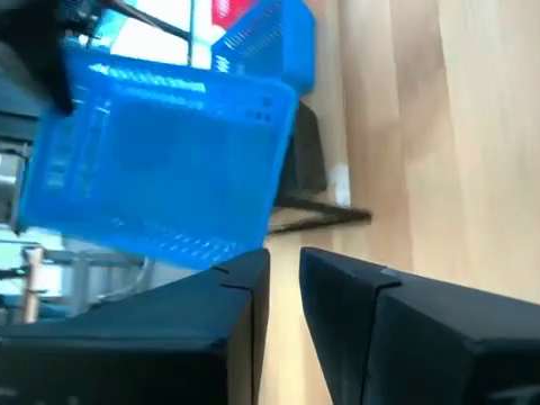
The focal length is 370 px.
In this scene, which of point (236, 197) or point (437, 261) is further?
point (437, 261)

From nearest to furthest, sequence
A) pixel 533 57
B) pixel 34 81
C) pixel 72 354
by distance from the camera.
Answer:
pixel 72 354 < pixel 34 81 < pixel 533 57

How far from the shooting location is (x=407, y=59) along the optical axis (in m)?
0.374

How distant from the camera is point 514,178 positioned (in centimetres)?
28.5

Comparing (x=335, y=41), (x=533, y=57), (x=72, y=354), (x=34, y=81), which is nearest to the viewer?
(x=72, y=354)

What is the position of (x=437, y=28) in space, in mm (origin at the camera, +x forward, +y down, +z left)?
(355, -166, -159)

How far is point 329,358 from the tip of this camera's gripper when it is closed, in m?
0.035

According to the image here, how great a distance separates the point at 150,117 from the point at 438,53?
27.5cm

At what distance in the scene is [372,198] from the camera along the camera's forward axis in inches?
14.96

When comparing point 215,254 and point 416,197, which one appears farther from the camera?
point 416,197

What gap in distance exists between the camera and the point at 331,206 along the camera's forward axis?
0.342 meters

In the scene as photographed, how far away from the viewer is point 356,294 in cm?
7.0

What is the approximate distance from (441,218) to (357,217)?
0.250 ft

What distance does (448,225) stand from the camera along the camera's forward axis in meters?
0.318

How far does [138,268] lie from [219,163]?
3188 mm

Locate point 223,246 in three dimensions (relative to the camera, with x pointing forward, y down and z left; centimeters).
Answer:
(22.5, 2.8, 2.9)

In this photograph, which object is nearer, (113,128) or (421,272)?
(113,128)

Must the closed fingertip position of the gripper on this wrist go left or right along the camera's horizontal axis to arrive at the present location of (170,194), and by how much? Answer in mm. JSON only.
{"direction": "left", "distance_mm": 69}

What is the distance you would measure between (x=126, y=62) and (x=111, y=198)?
0.088 metres

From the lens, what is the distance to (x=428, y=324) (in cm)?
4.9

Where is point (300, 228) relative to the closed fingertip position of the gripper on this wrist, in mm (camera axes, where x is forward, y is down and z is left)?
(333, 12, -33)

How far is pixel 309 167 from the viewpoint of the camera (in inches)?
13.89

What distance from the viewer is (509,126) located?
11.55 inches

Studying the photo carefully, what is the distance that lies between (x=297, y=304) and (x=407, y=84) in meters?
0.270

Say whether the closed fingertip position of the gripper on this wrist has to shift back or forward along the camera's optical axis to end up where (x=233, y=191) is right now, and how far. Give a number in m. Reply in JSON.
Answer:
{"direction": "forward", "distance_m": 0.120}

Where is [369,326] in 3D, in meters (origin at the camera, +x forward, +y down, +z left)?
(0.064, 0.022, -0.017)

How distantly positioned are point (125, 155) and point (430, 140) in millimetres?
266
